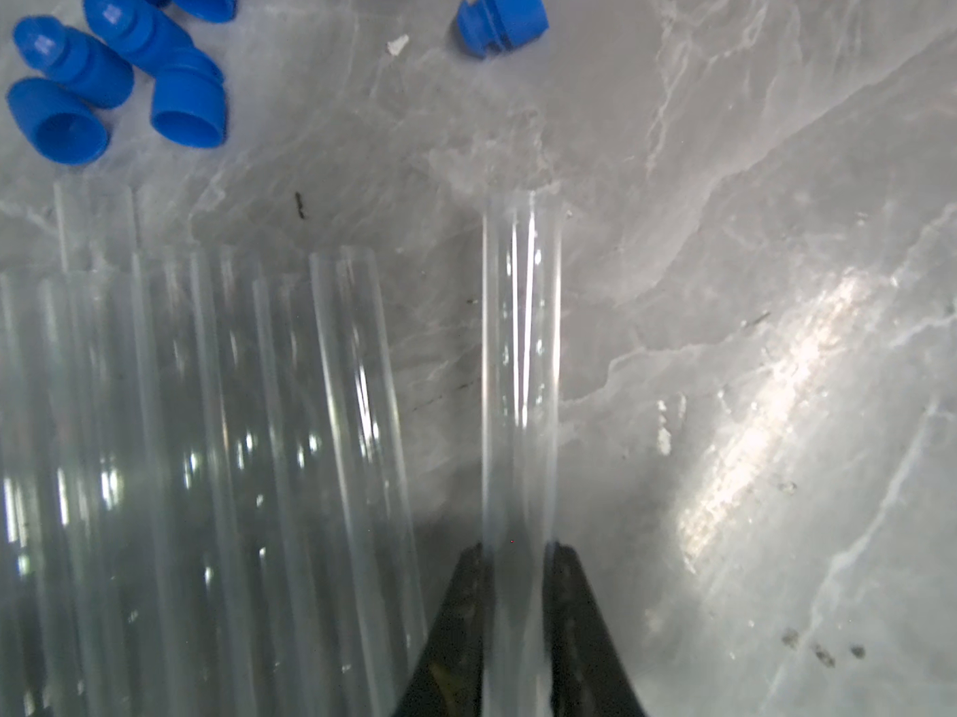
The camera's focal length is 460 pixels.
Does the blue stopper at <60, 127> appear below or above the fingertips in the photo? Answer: above
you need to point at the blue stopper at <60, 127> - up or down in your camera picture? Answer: up
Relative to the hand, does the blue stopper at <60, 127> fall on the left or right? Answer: left
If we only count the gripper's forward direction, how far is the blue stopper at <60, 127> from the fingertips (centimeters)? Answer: 6.5
